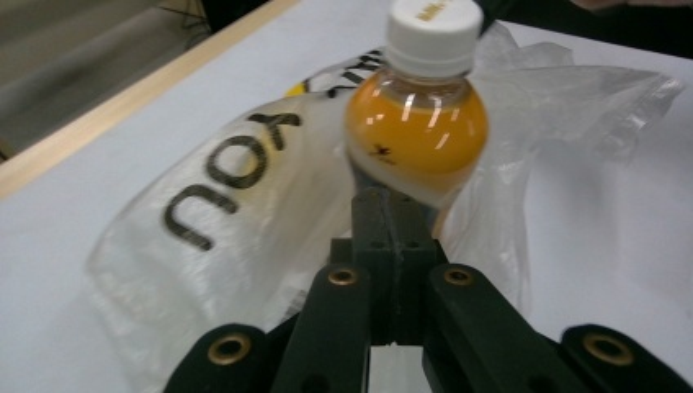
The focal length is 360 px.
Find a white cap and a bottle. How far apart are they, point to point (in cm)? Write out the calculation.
White cap: pixel (433, 27), depth: about 11.3 cm
Bottle: pixel (414, 118), depth: about 13.3 cm
Gap across the image: about 2.5 cm
Depth gap = 13.3 - 11.3 = 2.0 cm
Total distance = sqrt(gap across the image^2 + depth gap^2) = sqrt(2.5^2 + 2.0^2) = 3.2 cm
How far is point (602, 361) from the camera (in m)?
0.053
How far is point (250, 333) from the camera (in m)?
0.060
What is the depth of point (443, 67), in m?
0.122
